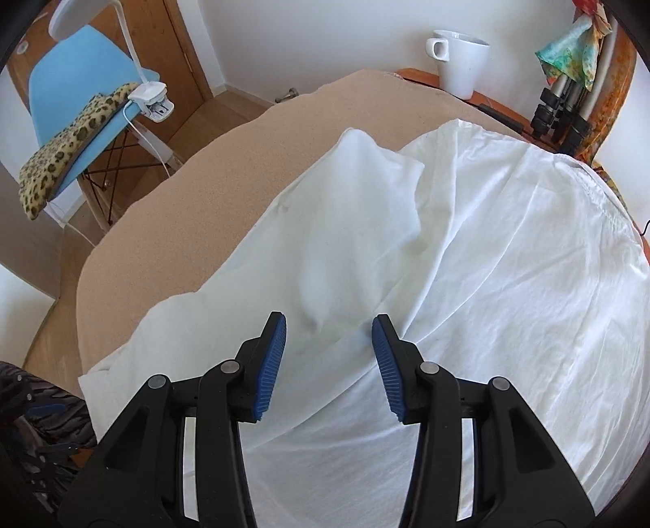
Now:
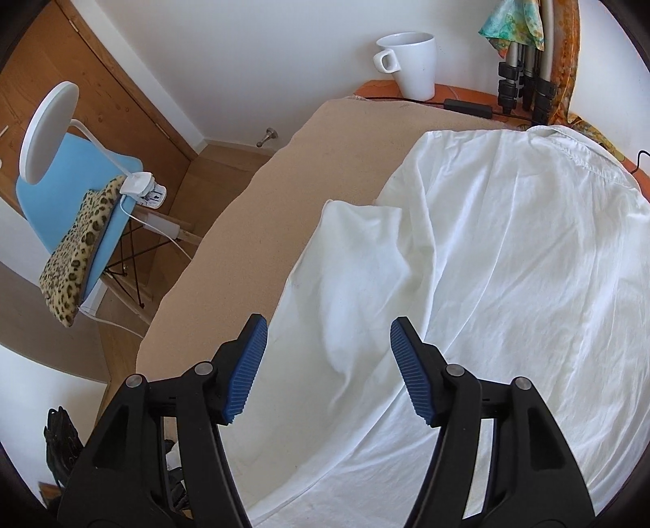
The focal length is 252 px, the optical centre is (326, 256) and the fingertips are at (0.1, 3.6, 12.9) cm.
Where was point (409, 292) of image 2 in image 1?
[412, 252]
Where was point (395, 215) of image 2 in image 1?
[418, 169]
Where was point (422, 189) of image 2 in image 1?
[455, 154]
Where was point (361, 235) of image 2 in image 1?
[378, 173]
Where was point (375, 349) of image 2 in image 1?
[359, 303]
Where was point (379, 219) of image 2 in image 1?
[401, 165]
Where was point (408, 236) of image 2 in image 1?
[424, 196]
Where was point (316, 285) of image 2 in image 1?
[309, 211]
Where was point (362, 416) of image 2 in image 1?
[324, 385]
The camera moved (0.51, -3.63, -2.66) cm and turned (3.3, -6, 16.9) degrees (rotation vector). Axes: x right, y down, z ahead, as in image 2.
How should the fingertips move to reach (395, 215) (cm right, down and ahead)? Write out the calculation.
Same point in image 1: (418, 169)
Lens distortion: too large to triangulate
Depth ~ 18.7 cm
Right of the camera ~ 5.3 cm
Down from the camera ~ -3.2 cm
Offset = (right, down, depth) - fingertips = (5.3, -3.2, 18.7) - (0.1, 3.6, 12.9) = (5.2, -6.8, 5.8) cm
Between the fingers? no
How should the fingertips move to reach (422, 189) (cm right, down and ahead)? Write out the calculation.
Same point in image 1: (455, 154)
Lens distortion: too large to triangulate
Depth ~ 19.3 cm
Right of the camera ~ 7.9 cm
Down from the camera ~ -5.6 cm
Offset = (right, down, depth) - fingertips = (7.9, -5.6, 19.3) - (0.1, 3.6, 12.9) = (7.8, -9.2, 6.4) cm
Between the fingers? no
